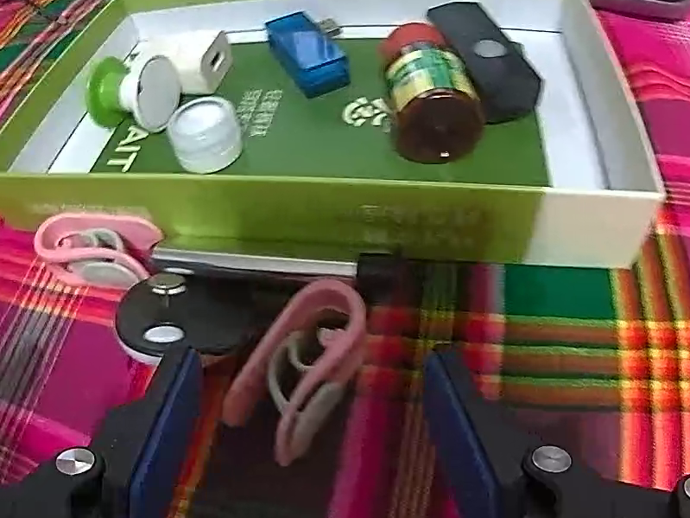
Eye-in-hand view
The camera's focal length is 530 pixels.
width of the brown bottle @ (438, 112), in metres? It's about 0.030 m across.
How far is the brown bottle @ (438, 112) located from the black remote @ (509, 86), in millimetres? It comes to 36 mm.
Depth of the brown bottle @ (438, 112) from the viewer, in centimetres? 17.1 cm.
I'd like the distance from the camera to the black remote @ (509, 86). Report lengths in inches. Looks like 7.2 in.
